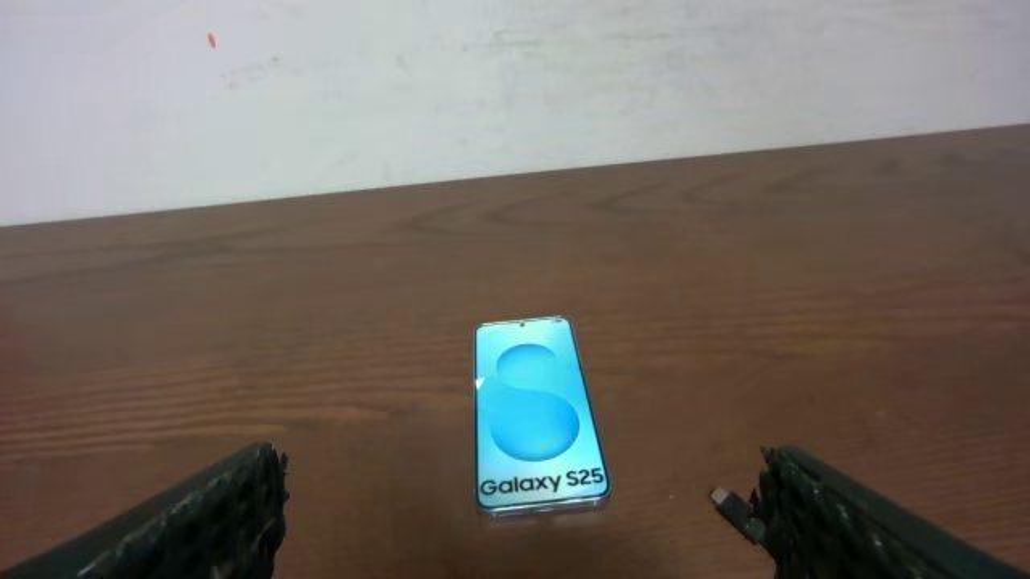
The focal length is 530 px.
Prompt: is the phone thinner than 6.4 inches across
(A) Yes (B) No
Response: (A)

